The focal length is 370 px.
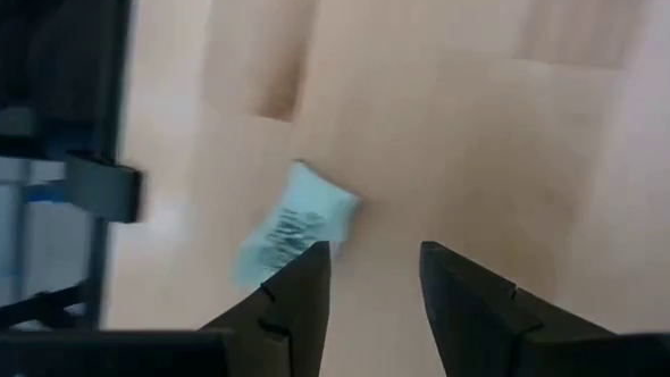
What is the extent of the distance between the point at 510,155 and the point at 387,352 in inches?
3.16

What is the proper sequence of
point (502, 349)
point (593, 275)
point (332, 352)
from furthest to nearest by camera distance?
point (332, 352)
point (593, 275)
point (502, 349)

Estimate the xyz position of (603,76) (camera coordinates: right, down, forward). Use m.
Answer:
(0.072, -0.030, 0.097)

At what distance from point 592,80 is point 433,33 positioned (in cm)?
4.7

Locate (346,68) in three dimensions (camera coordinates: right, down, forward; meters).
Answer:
(0.004, -0.042, 0.128)

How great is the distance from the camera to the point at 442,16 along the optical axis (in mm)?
113

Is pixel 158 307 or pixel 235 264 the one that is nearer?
pixel 235 264

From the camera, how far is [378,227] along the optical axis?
12.8 centimetres

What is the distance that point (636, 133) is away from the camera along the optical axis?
0.311 ft

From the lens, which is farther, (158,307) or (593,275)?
(158,307)

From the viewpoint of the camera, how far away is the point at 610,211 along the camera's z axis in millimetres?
99

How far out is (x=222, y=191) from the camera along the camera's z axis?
0.157m

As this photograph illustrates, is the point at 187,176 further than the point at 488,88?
Yes

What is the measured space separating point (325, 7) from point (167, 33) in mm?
79

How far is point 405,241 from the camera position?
0.408 ft

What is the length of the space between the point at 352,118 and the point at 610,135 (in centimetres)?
7.6

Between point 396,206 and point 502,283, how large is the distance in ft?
0.172

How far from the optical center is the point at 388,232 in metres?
0.127

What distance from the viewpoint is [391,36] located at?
4.75 inches

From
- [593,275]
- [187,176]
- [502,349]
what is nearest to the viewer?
[502,349]

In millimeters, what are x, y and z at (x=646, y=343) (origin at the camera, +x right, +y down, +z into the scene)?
(31, 16, 36)

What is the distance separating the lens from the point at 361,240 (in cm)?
13.1
